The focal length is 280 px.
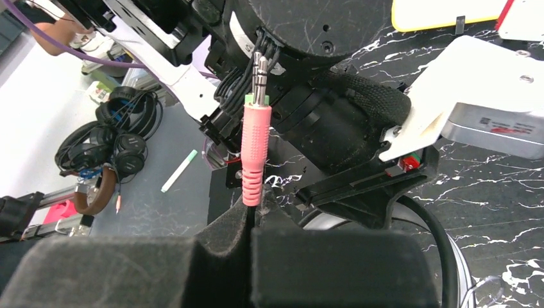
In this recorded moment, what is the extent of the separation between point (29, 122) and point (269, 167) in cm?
180.2

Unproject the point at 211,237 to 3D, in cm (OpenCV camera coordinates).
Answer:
(-1.7, 2.3, 7.8)

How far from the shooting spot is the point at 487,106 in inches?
4.21

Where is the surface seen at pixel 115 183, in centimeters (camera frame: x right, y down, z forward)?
(-40.1, 6.9, 70.4)

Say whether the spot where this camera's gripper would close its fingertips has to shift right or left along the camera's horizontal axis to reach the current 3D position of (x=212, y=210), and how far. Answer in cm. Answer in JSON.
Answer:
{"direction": "left", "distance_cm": 11.2}

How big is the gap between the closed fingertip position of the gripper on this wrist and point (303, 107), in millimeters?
55

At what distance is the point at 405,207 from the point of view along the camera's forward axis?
0.698 ft

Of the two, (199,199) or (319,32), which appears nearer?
(319,32)

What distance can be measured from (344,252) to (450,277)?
0.528ft

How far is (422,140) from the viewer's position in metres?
0.131

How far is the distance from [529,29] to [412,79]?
42.0 centimetres

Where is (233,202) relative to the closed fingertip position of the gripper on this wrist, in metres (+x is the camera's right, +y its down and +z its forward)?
(-0.069, 0.071, 0.395)

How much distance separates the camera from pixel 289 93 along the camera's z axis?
0.160 m

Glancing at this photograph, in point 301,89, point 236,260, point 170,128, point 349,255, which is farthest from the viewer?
point 170,128

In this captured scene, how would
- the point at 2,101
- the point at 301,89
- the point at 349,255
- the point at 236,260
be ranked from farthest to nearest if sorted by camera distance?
1. the point at 2,101
2. the point at 301,89
3. the point at 236,260
4. the point at 349,255

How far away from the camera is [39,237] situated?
772mm

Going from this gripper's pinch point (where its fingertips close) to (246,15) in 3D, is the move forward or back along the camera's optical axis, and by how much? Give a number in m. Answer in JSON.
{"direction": "back", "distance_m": 0.042}

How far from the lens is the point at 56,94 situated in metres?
1.770

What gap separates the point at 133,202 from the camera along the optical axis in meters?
0.688

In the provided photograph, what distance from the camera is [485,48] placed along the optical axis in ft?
0.407

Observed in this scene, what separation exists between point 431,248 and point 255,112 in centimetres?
36.4

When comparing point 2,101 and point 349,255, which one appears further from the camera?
point 2,101

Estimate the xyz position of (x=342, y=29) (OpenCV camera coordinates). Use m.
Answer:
(0.024, -0.044, 0.094)

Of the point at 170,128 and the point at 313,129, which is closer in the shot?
the point at 313,129

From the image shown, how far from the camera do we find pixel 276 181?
52.5 centimetres

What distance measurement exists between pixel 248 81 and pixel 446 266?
6.08 inches

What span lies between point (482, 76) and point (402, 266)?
0.115m
